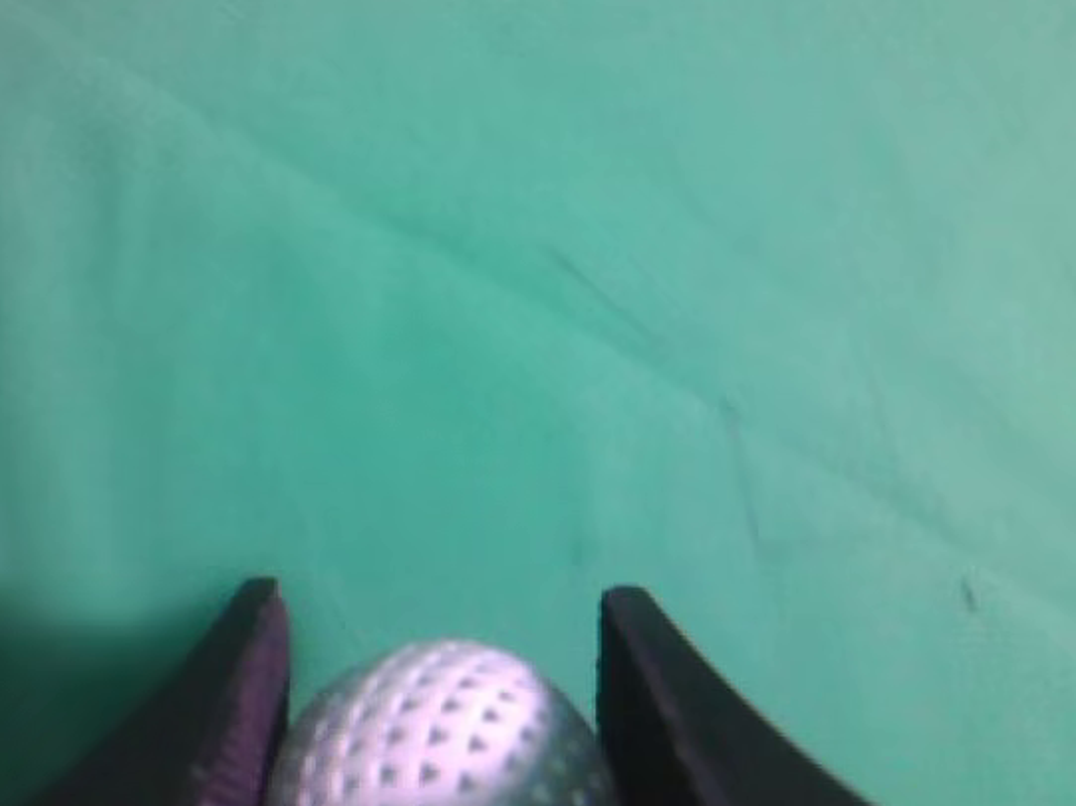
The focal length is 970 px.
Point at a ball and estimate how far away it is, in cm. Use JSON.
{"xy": [443, 765], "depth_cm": 9.5}
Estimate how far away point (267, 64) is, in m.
0.21
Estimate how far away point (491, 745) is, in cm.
9.7
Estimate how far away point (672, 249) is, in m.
0.21
